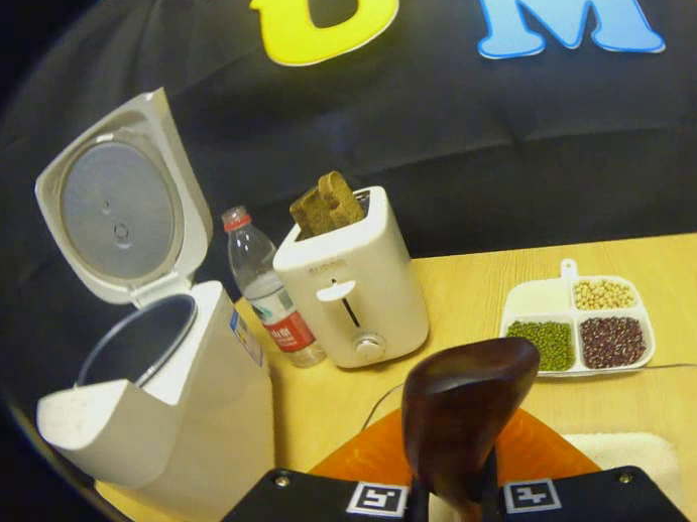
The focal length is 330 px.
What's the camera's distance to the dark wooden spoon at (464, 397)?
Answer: It's about 5.9 centimeters away.
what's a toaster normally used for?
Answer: It's used to brown and crisp slices of bread.
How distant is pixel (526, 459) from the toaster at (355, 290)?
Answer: The distance is about 23.8 centimeters.
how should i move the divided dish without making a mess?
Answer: keep it level and move slowly
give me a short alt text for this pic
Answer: A gripper holds a dark wooden utensil over a table with kitchen appliances, a bottle and a dish of beans.
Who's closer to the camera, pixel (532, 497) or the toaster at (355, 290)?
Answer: Looks like pixel (532, 497).
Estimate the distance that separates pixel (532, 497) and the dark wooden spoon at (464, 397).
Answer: I get 3.9 centimeters.
